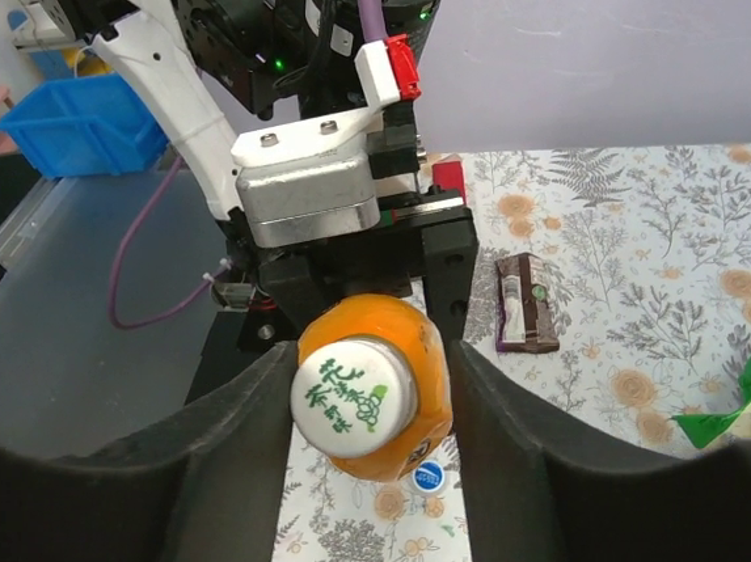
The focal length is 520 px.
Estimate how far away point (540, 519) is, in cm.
6.5
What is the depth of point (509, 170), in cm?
72.0
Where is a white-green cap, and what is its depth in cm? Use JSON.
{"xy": [354, 391], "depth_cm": 12.8}
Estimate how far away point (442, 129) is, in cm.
79.4
